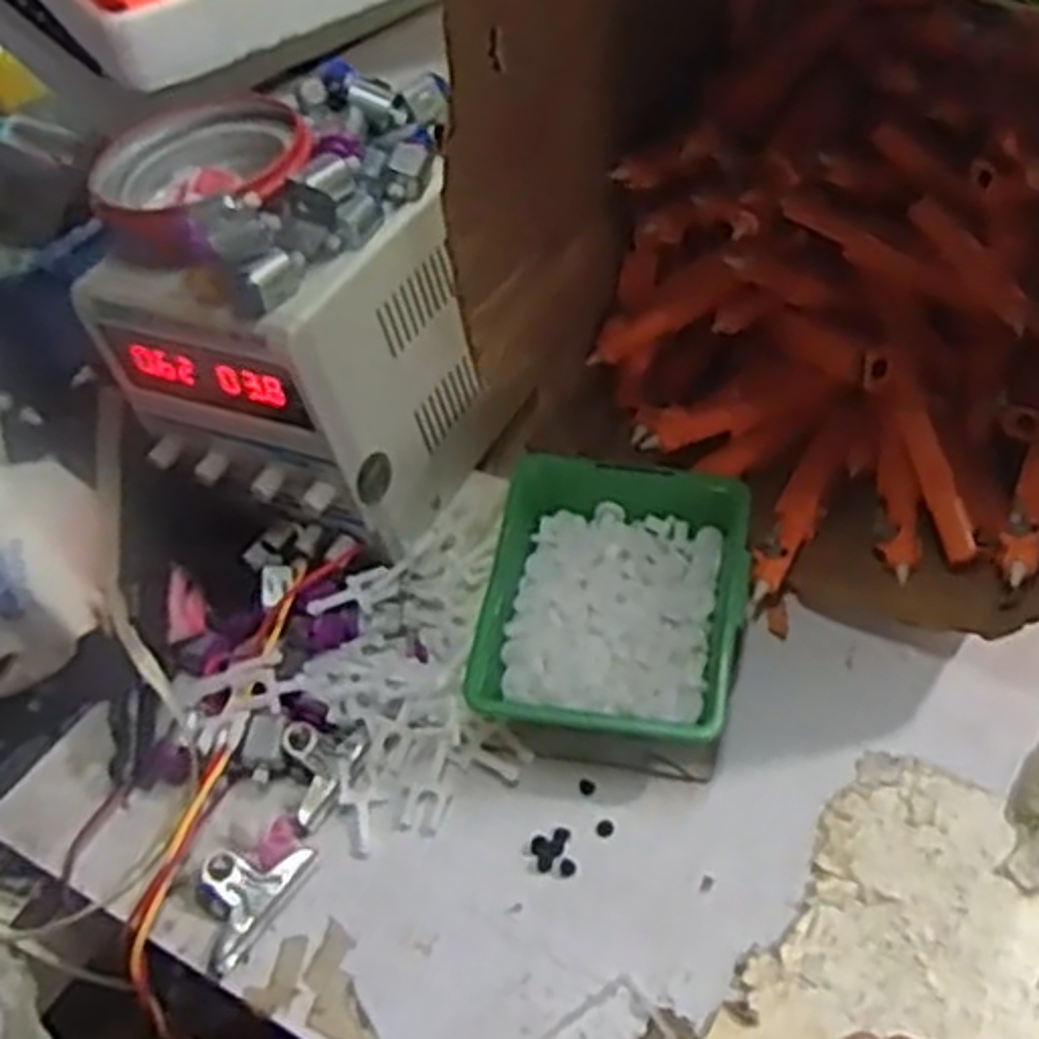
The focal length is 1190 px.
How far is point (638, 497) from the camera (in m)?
0.511
